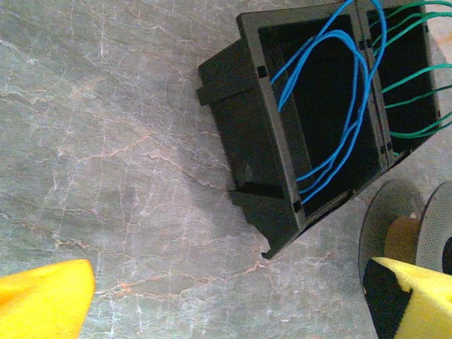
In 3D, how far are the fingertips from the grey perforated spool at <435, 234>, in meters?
0.346 m.
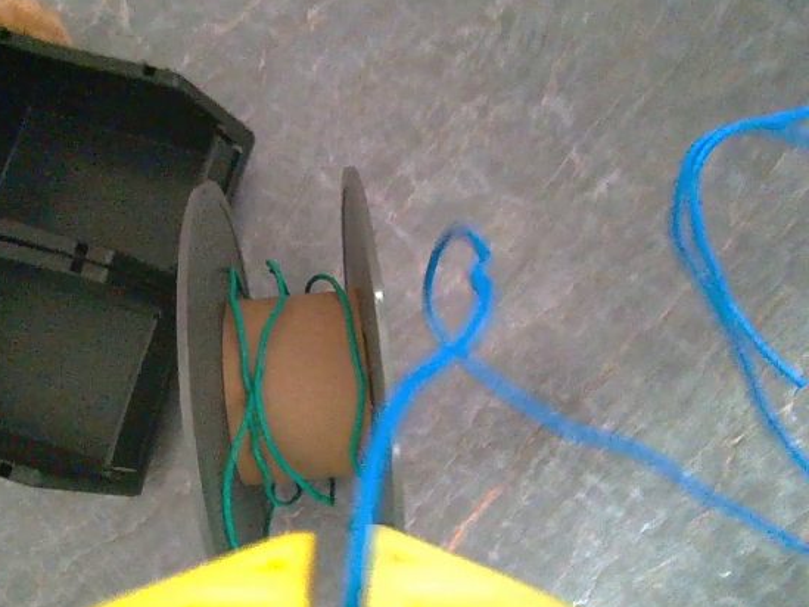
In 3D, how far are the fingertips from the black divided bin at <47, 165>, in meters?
0.404 m.
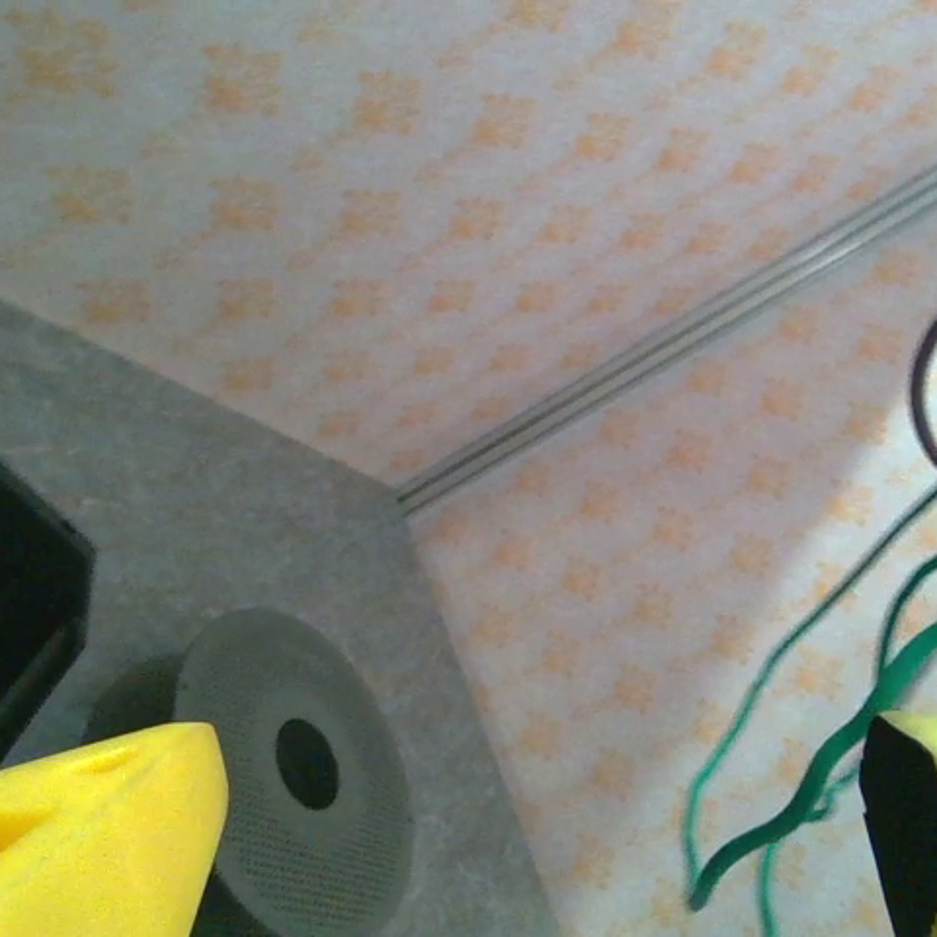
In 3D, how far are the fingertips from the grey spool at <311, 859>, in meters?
0.377 m.
